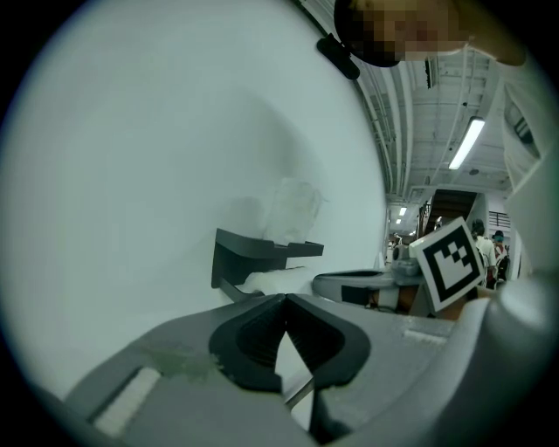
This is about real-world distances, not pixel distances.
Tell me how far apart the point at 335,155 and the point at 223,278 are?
525mm

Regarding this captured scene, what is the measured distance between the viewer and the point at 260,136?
21.6 cm

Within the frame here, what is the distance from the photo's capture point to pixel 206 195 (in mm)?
168

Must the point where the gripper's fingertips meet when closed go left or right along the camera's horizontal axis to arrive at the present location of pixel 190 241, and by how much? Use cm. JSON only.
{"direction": "left", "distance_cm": 13.0}

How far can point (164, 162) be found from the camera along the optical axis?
124 mm

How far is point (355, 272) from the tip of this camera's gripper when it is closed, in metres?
0.127

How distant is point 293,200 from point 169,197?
0.548 feet

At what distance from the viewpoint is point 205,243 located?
17.4 centimetres

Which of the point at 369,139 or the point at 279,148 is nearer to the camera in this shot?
the point at 279,148

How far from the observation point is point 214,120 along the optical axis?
15.6cm

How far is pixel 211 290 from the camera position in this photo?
182mm

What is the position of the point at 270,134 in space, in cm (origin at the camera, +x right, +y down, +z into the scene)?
(-2.0, -18.0, 23.0)

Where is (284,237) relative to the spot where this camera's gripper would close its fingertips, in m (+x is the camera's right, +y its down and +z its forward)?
(-0.003, -0.036, 0.073)

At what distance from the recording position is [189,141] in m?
0.139

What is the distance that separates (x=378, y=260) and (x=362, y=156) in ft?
6.020

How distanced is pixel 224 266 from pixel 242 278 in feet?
0.139

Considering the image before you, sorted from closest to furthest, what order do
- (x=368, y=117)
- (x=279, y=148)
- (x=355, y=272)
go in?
(x=355, y=272) < (x=279, y=148) < (x=368, y=117)

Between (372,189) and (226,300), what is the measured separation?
4.659ft

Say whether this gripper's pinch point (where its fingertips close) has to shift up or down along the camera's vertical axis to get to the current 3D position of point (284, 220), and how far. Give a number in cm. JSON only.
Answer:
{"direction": "up", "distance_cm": 6.0}

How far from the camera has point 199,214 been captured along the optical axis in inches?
6.46

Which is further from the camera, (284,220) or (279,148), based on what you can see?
(279,148)

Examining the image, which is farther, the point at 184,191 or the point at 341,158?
the point at 341,158

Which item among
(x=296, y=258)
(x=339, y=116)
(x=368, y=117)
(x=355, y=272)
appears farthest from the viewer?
(x=368, y=117)

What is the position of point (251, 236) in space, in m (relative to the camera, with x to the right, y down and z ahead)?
(-0.050, 0.019, 0.227)

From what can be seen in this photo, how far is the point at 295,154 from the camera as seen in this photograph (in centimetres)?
28.6

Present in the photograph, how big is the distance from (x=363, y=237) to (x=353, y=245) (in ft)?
1.028

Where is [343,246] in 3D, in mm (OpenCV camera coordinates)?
(294, 100, 576)
